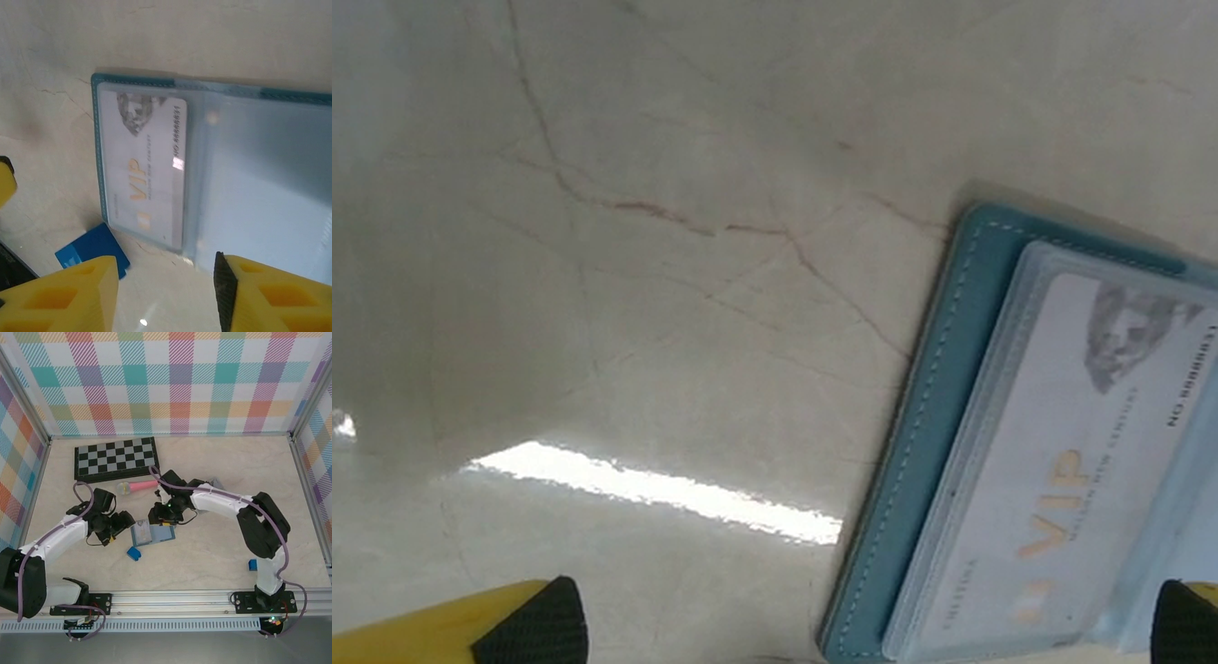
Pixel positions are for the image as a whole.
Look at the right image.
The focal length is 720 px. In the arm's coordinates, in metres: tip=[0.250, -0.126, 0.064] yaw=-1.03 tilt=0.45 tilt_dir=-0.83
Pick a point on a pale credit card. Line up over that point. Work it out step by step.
Pale credit card: pixel (1064, 467)
Where the gripper would land: (754, 456)
Offset right in the image: about 0.063 m
Offset up in the image: about -0.011 m
Image right, in the arm's axes = (cos(yaw), sin(yaw)) = (cos(-1.03), sin(-1.03)) = (0.515, -0.857)
Image up, in the arm's axes = (-sin(yaw), cos(yaw)) = (0.857, 0.515)
Move = offset right * image right + offset up * image up = 0.063 * (0.515, -0.857) + (-0.011) * (0.857, 0.515) = (0.023, -0.060) m
Goal = tip + move = (0.250, -0.126) + (0.023, -0.060) = (0.273, -0.186) m
Length of the move = sqrt(0.023^2 + (-0.060)^2) = 0.064 m
Lined up before the move (within 0.02 m)? 0.064 >= 0.02, so no
